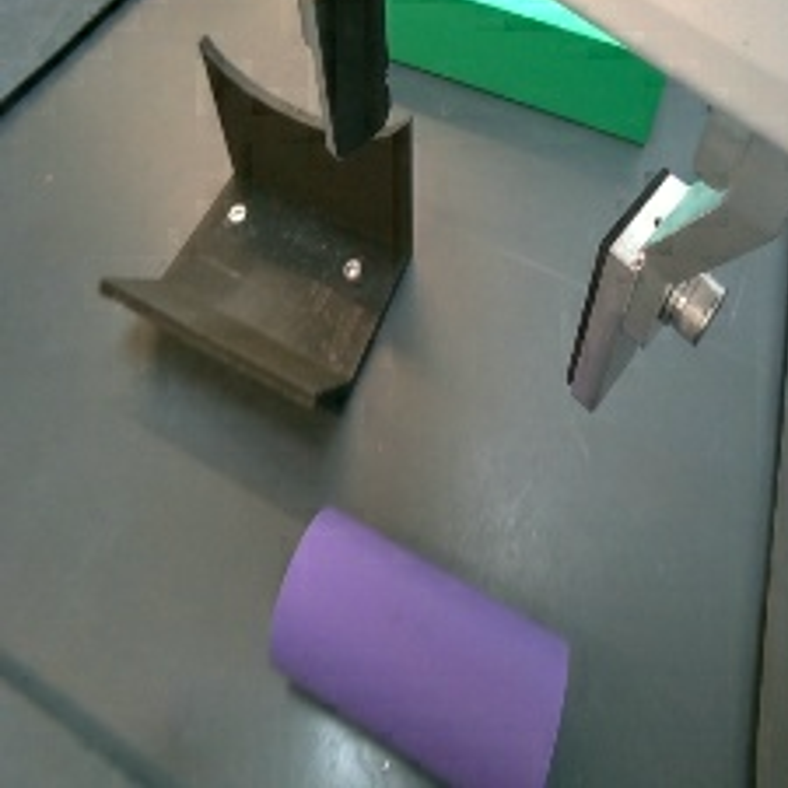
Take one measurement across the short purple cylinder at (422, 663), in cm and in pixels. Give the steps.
Real size ≈ 9.8 cm
Opposite edges: (284, 585), (555, 739)
Apparent size = √((555 - 284)² + (739 - 585)²) = 312 px
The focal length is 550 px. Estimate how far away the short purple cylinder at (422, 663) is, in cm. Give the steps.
Distance from the camera = focal length × real size / apparent size = 550 × 9.8 / 312 = 17.3 cm
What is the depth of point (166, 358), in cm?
28.6
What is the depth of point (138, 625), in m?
0.23
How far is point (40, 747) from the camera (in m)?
0.20
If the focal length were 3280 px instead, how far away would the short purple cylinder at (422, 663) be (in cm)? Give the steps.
Distance from the camera = focal length × real size / apparent size = 3280 × 9.8 / 312 = 103.0 cm
